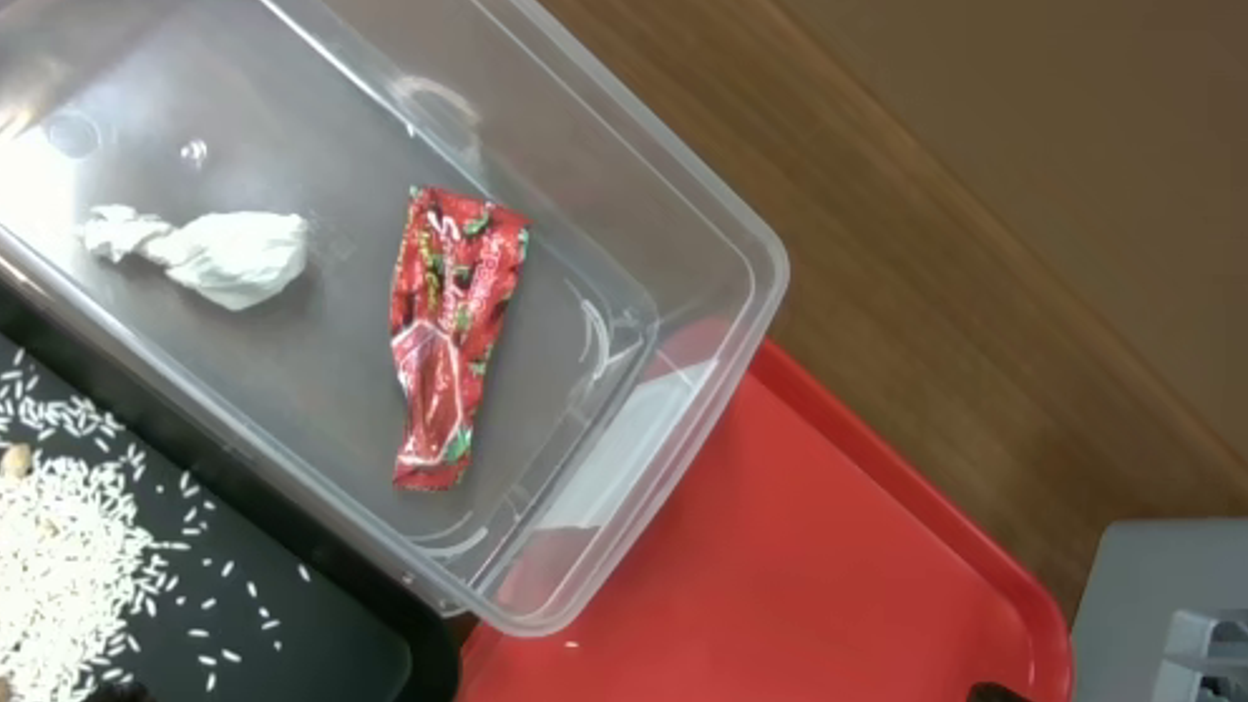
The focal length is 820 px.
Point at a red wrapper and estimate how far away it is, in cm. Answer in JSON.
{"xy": [466, 237], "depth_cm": 36.4}
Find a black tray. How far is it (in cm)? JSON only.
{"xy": [353, 685], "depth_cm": 31.9}
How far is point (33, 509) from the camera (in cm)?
29.0
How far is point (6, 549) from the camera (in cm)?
28.3
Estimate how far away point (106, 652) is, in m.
0.289
